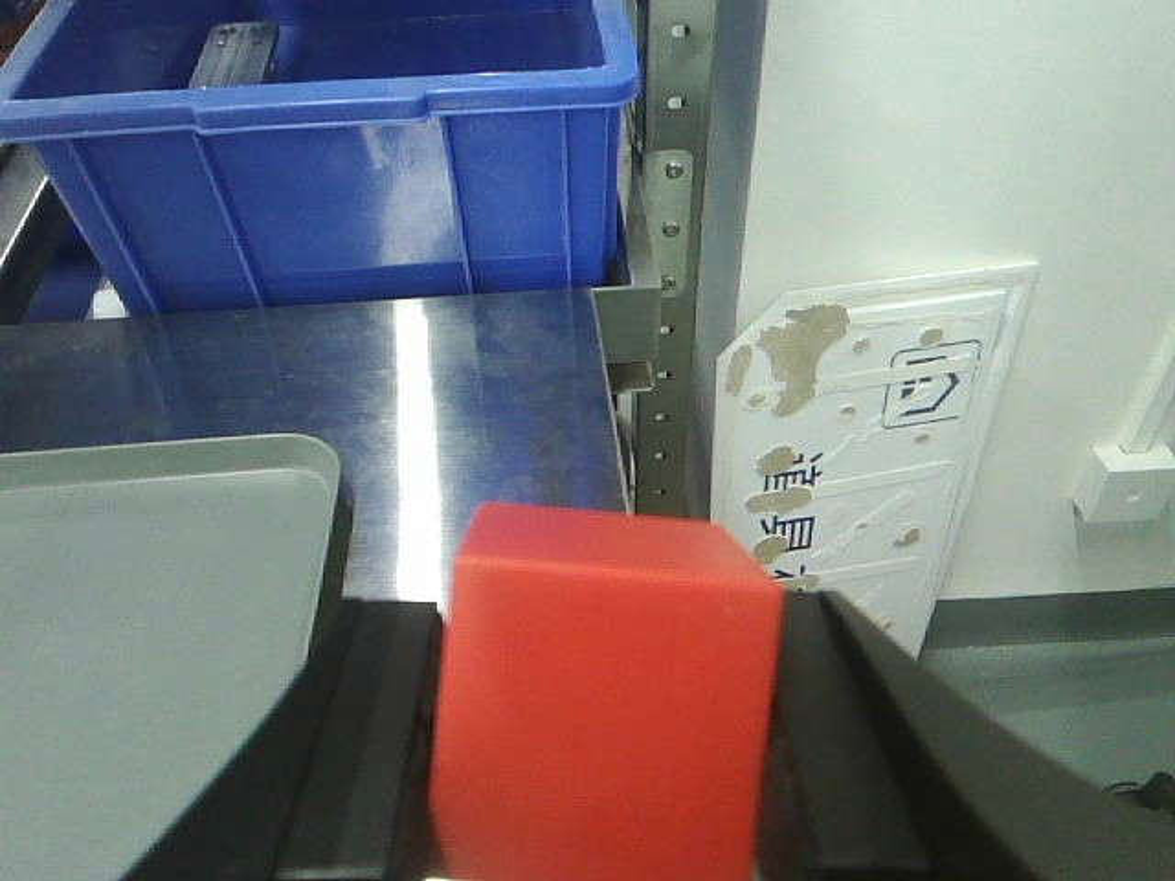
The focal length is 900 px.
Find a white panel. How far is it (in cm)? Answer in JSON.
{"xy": [865, 441], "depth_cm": 98.3}
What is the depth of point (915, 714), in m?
0.081
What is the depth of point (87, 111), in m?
0.471
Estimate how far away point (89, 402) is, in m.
0.513
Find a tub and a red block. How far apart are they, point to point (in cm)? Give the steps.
Tub: at (333, 167), depth ~ 51.4 cm
Red block: at (606, 716), depth ~ 8.8 cm
Offset in the image plane ~ 22.2 cm
Depth offset = 51.4 - 8.8 = 42.6 cm
Distance = sqrt(offset in the image plane**2 + depth offset**2) = sqrt(22.2**2 + 42.6**2) = 48.0 cm
